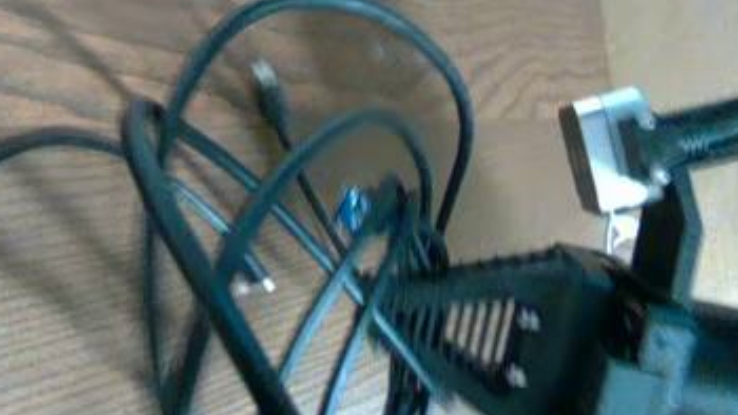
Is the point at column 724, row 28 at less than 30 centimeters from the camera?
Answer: no
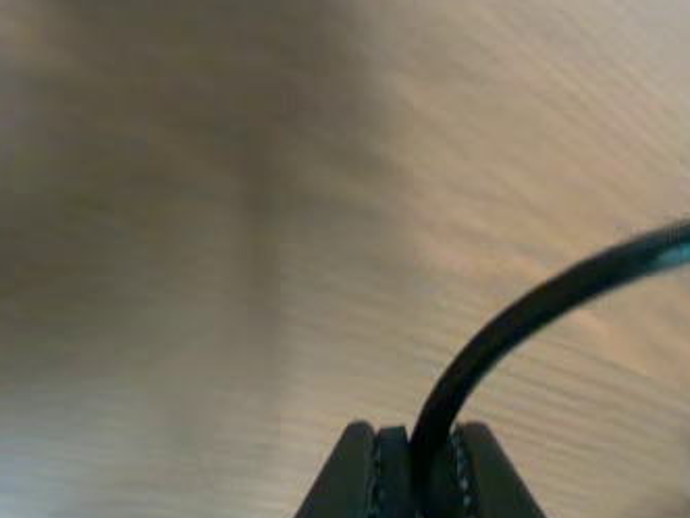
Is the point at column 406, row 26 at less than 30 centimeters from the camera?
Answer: yes
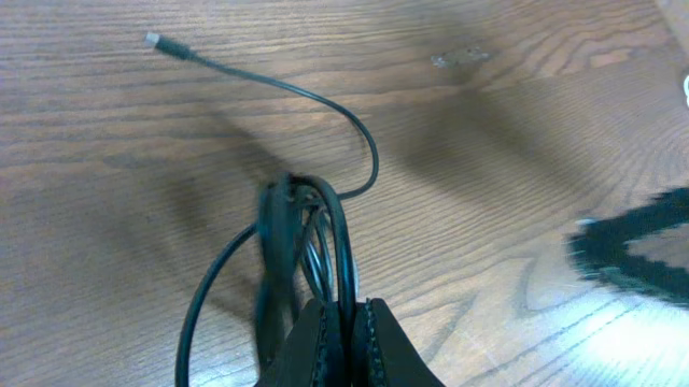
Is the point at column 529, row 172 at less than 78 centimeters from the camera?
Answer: yes
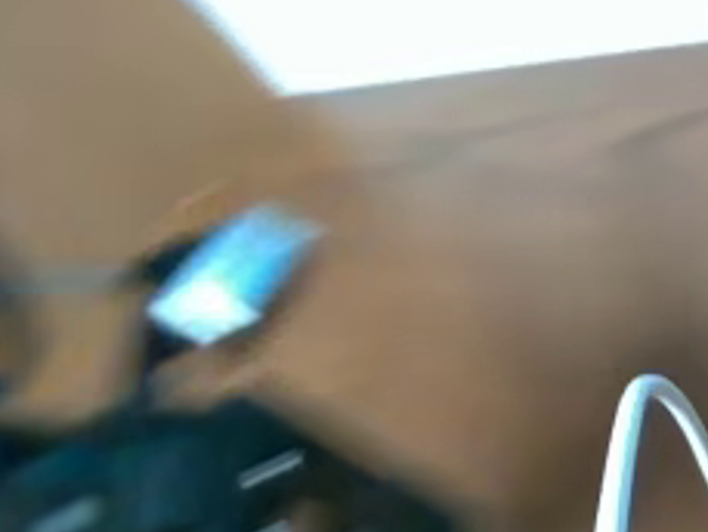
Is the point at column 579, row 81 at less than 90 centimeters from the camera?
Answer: yes
